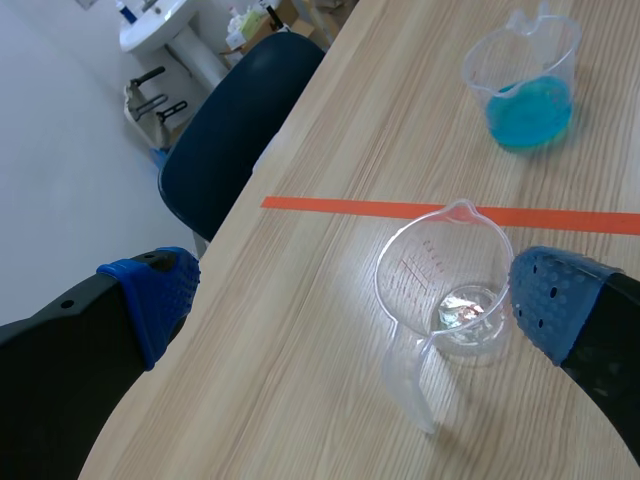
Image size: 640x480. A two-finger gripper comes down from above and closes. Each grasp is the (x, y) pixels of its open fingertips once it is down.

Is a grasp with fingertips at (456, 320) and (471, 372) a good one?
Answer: Yes

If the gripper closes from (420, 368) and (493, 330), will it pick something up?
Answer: No

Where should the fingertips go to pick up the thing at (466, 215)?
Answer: [[376, 320], [430, 314]]

